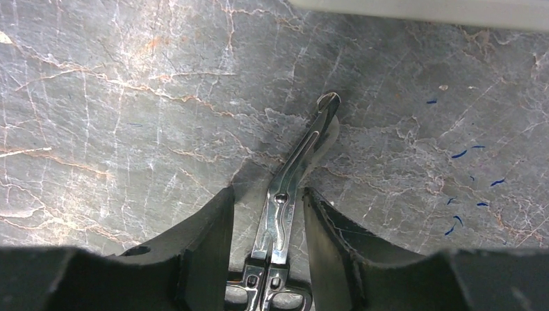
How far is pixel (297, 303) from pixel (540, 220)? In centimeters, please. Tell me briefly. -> Straight-line distance, pixel (297, 303) to pixel (540, 220): 14.2 centimeters.
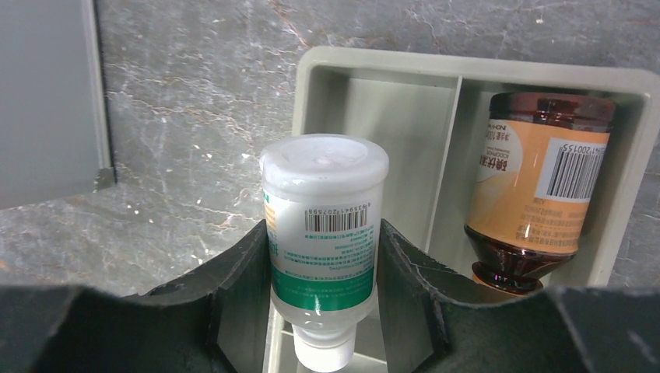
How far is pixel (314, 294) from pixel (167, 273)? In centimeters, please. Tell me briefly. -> Straight-line distance, pixel (314, 294) to pixel (167, 273): 17.2 centimeters.
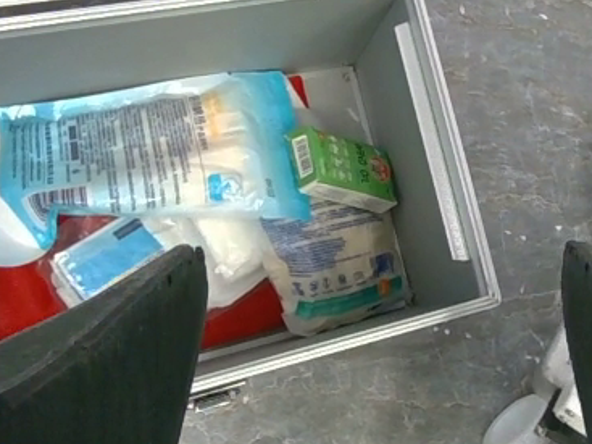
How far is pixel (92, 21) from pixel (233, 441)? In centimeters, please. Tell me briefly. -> Straight-line distance, pixel (92, 21) to pixel (233, 441): 22.6 centimeters.
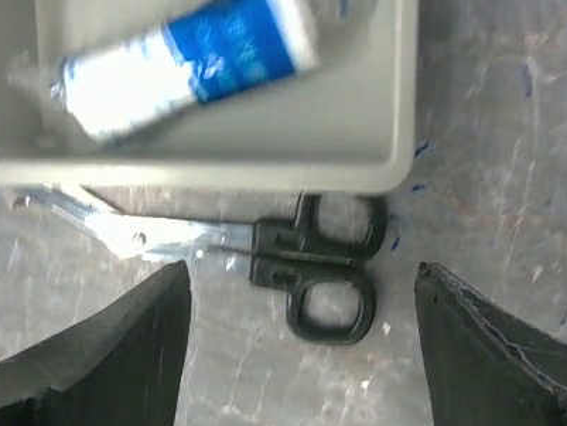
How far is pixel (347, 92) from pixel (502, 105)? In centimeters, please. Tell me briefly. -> Straight-line distance, pixel (347, 92) to pixel (502, 105): 5.4 centimeters.
